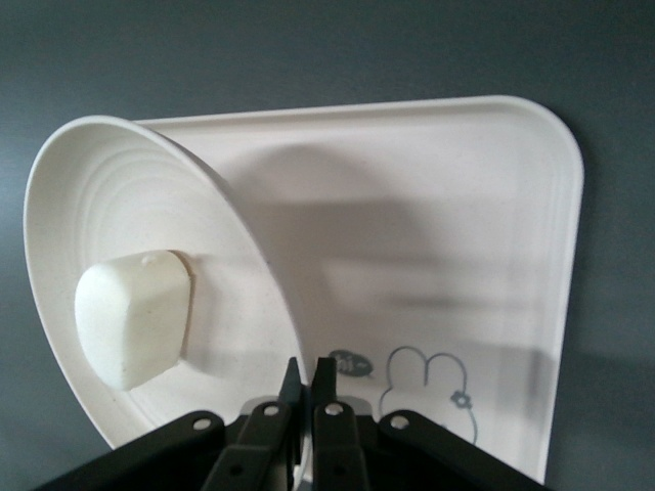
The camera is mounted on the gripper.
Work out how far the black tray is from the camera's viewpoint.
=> Not found.
Range to point (521, 35)?
=> 16 centimeters.
Give me the range from the camera to point (145, 105).
=> 26 centimeters.
Point to a plate.
=> (123, 204)
At which pixel can you see the bun, and how far away, in cm?
=> (133, 317), 17 centimeters
